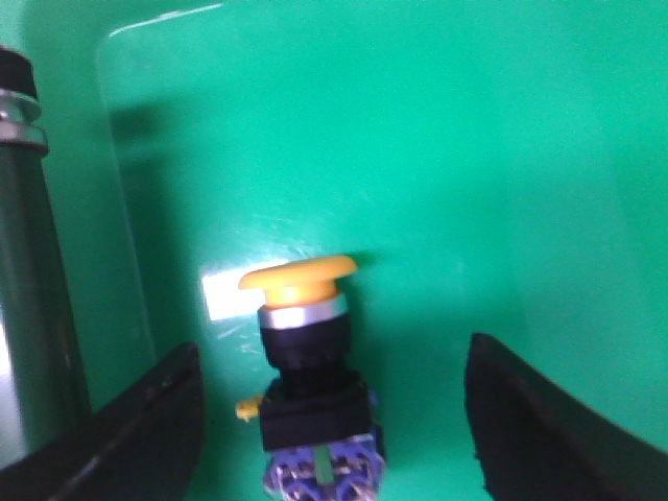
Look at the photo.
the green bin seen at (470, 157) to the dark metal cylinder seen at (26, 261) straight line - 0.144 metres
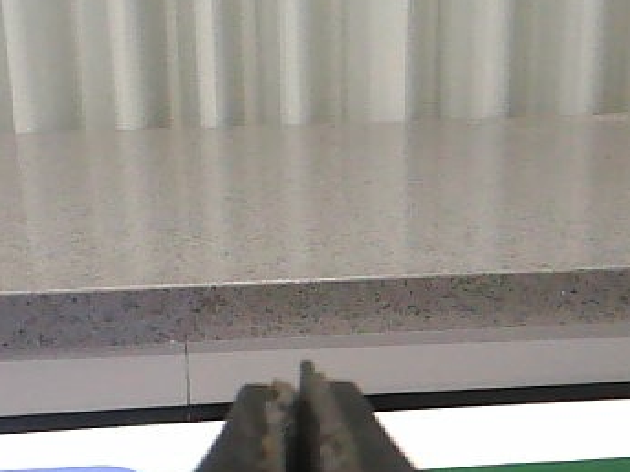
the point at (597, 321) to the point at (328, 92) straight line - 0.581 metres
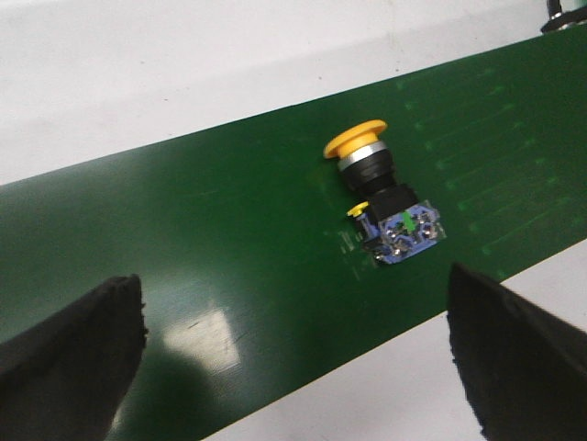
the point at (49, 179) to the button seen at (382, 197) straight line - 0.178 metres
